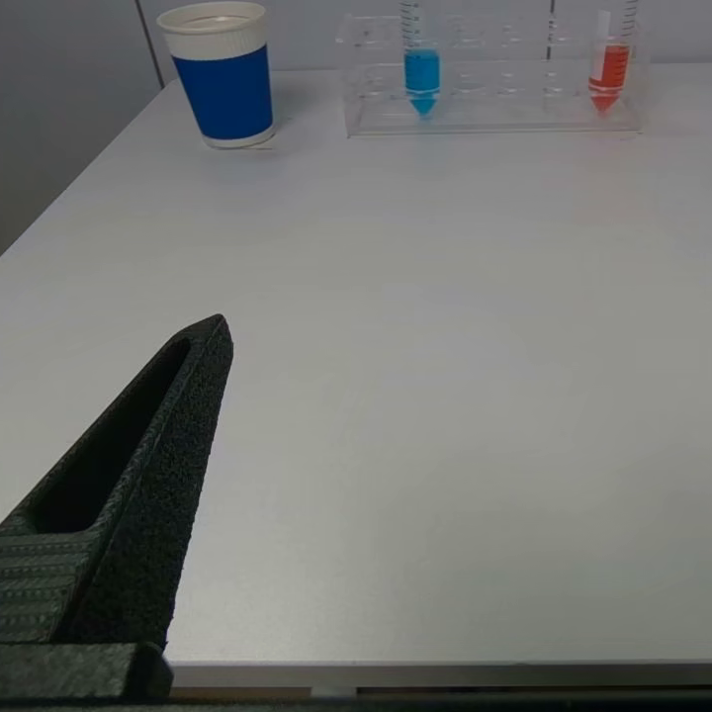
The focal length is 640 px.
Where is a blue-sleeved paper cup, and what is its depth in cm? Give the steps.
Pixel: (215, 31)
Edges: (180, 78), (268, 71)
Size in the image = sqrt((268 - 180)^2 + (78 - 71)^2) = 88 px
Real size: about 6.3 cm
Depth = focal length * real size / size in the image = 640 * 6.3 / 88 = 45.8 cm
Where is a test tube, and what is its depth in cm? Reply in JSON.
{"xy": [421, 60], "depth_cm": 50.3}
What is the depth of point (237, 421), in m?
0.286
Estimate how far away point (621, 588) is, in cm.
22.1
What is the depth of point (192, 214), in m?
0.429
